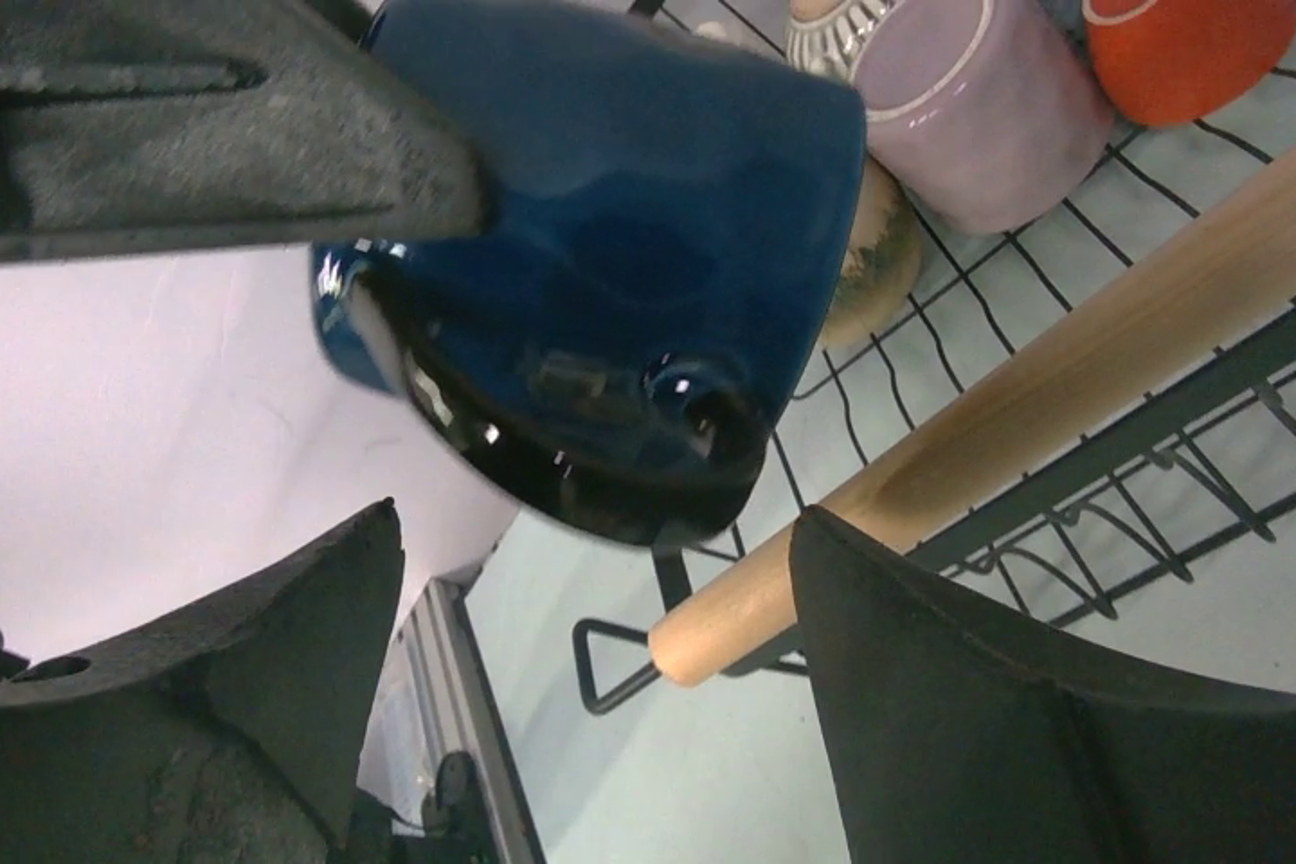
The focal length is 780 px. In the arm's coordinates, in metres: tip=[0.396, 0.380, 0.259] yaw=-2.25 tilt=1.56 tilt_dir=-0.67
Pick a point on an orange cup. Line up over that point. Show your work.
Orange cup: at (1192, 44)
Spot straight below the gripper: (760, 589)
Gap right in the image ≈ 0.133 m
Gap up in the image ≈ 0.214 m
Image right, in the arm's axes = (cos(yaw), sin(yaw)) = (cos(-2.25), sin(-2.25)) = (-0.628, -0.778)
Image up, in the arm's axes = (-sin(yaw), cos(yaw)) = (0.778, -0.628)
Move = gap right * image right + gap up * image up = 0.133 * (-0.628, -0.778) + 0.214 * (0.778, -0.628) = (0.083, -0.238) m
Goal = tip + move = (0.396, 0.380) + (0.083, -0.238) = (0.479, 0.142) m
Length of the move = sqrt(0.083^2 + (-0.238)^2) = 0.252 m
Lined up already (within 0.02 m)? 0.252 >= 0.02, so no
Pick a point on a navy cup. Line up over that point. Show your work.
Navy cup: at (627, 252)
Spot straight below the gripper: (760, 589)
Gap right in the image ≈ 0.042 m (measured in the arm's xy plane; from this camera angle, the point appears left of the landing spot)
Gap up in the image ≈ 0.018 m
Image right, in the arm's axes = (cos(yaw), sin(yaw)) = (cos(-2.25), sin(-2.25)) = (-0.628, -0.778)
Image up, in the arm's axes = (-sin(yaw), cos(yaw)) = (0.778, -0.628)
Move = gap right * image right + gap up * image up = 0.042 * (-0.628, -0.778) + 0.018 * (0.778, -0.628) = (-0.012, -0.044) m
Goal = tip + move = (0.396, 0.380) + (-0.012, -0.044) = (0.384, 0.336) m
Length of the move = sqrt((-0.012)^2 + (-0.044)^2) = 0.046 m
Lined up already (within 0.02 m)? 0.046 >= 0.02, so no
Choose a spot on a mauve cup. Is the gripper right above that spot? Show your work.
Mauve cup: at (969, 92)
Spot straight below the gripper: (760, 589)
Gap right in the image ≈ 0.069 m
Gap up in the image ≈ 0.220 m
Image right, in the arm's axes = (cos(yaw), sin(yaw)) = (cos(-2.25), sin(-2.25)) = (-0.628, -0.778)
Image up, in the arm's axes = (-sin(yaw), cos(yaw)) = (0.778, -0.628)
Move = gap right * image right + gap up * image up = 0.069 * (-0.628, -0.778) + 0.220 * (0.778, -0.628) = (0.128, -0.192) m
Goal = tip + move = (0.396, 0.380) + (0.128, -0.192) = (0.524, 0.188) m
Length of the move = sqrt(0.128^2 + (-0.192)^2) = 0.231 m
Lined up (within 0.02 m)? 0.231 >= 0.02, so no
